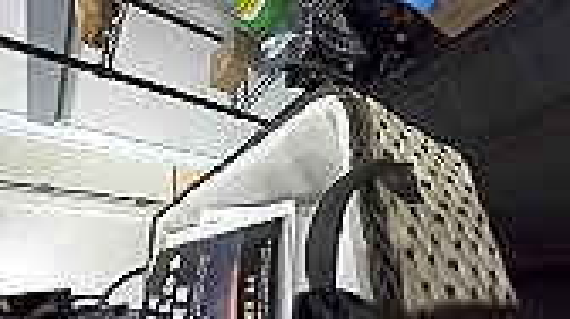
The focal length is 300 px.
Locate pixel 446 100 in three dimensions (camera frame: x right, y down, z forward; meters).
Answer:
(0.267, -0.098, 0.464)

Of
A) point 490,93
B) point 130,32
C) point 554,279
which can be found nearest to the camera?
point 554,279

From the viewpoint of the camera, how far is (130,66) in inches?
36.34

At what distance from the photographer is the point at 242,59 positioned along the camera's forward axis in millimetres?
775

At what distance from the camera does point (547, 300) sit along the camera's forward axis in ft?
1.059

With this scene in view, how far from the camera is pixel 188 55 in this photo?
0.931 meters

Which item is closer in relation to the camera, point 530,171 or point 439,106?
point 530,171

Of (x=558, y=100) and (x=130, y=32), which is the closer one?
(x=558, y=100)

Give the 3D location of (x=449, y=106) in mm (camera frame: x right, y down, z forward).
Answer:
(268, -86, 457)

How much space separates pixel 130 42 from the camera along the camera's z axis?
850 mm

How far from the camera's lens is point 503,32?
41.6 cm

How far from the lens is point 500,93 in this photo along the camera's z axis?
1.323ft

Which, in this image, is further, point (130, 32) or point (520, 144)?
point (130, 32)

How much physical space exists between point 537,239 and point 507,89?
0.196m

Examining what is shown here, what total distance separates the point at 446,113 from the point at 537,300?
26.6 centimetres

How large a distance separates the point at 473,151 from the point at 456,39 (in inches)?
7.57

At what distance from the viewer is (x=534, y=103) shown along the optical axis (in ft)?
1.208

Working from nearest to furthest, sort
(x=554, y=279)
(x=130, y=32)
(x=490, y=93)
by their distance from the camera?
(x=554, y=279) → (x=490, y=93) → (x=130, y=32)

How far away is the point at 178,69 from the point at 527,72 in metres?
0.894

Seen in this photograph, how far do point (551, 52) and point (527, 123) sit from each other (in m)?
0.092

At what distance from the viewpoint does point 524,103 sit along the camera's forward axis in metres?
0.378

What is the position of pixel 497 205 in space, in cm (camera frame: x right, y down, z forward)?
(28.3, 5.5, 37.7)

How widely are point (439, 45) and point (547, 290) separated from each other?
0.381 meters
